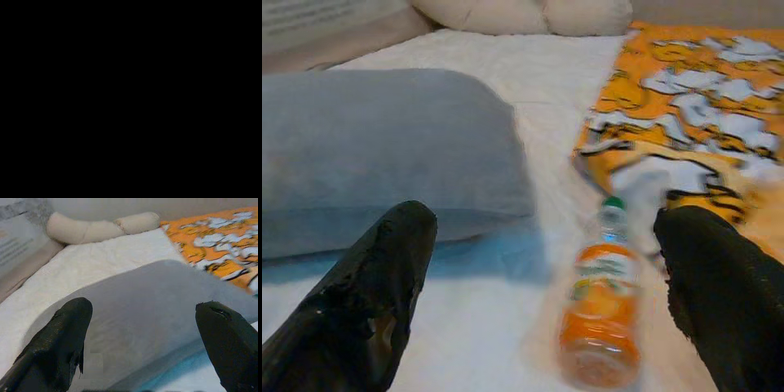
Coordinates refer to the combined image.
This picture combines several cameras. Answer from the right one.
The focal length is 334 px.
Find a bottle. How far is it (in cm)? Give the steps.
Pixel: (604, 314)
Edges: (570, 294), (637, 291)
Size in the image = √((637 − 570)² + (294 − 291)²) = 67 px
Physical size ≈ 5.1 cm
Depth = focal length × physical size ÷ size in the image = 334 × 5.1 ÷ 67 = 25.4 cm
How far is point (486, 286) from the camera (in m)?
0.322
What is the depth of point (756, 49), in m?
0.826
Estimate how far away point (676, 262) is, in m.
0.091
